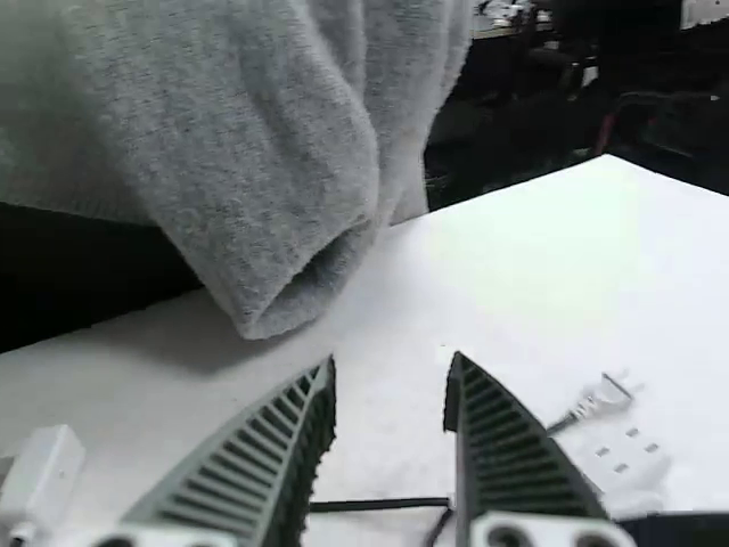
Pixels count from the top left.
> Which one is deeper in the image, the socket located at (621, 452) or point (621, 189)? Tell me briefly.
I think point (621, 189).
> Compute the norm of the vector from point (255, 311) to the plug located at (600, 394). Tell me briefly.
Roughly 205mm.
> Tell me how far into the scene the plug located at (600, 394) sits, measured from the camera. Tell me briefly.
I'd say 291mm.
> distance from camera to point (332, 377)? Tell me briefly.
Its depth is about 127mm.
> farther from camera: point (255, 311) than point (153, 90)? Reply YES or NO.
YES.
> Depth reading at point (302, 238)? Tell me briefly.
About 311mm.
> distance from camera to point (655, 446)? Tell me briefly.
Its depth is about 266mm.
